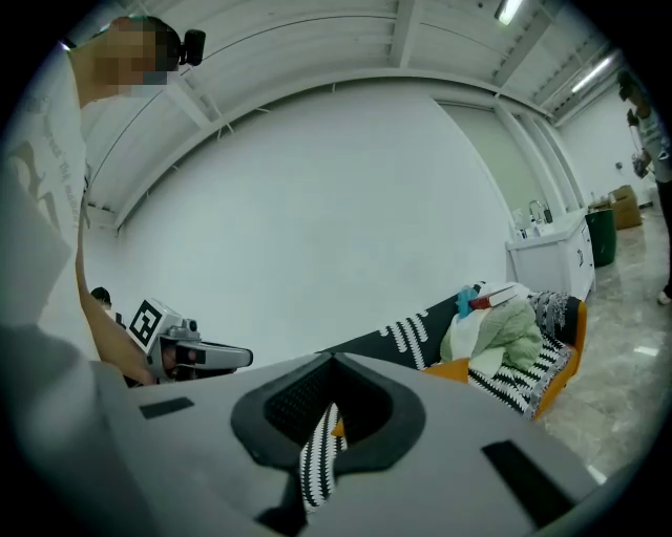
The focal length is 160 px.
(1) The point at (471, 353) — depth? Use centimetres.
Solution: 51.9 cm
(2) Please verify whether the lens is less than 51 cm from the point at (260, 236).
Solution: No
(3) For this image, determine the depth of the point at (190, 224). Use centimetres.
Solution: 98.6 cm
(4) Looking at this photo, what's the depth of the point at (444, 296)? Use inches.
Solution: 33.6 in
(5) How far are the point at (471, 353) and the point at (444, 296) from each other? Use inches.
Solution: 15.8 in
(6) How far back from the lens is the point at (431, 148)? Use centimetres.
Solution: 91.4 cm
